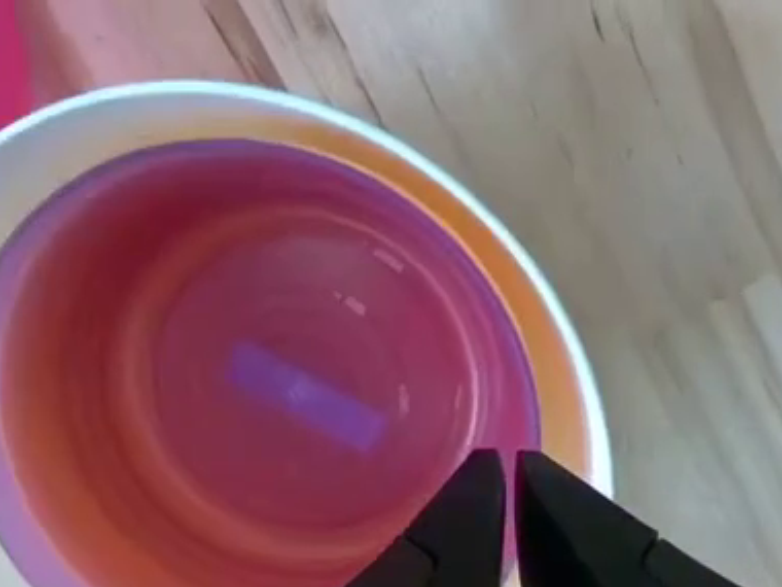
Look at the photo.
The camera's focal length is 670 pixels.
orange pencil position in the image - Not in the image
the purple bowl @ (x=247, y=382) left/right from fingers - 0.063 m to the left
